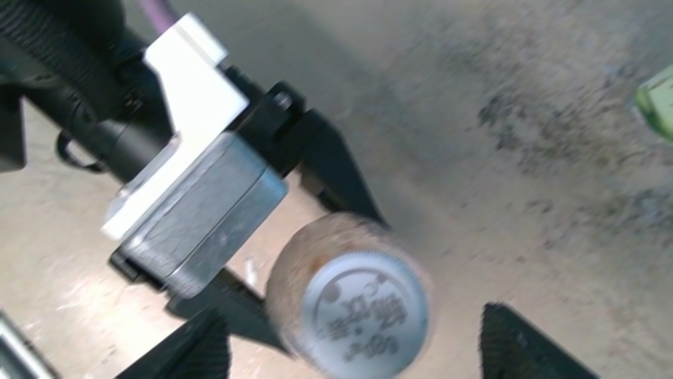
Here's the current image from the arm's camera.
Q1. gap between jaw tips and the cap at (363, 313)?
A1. 0.8 cm

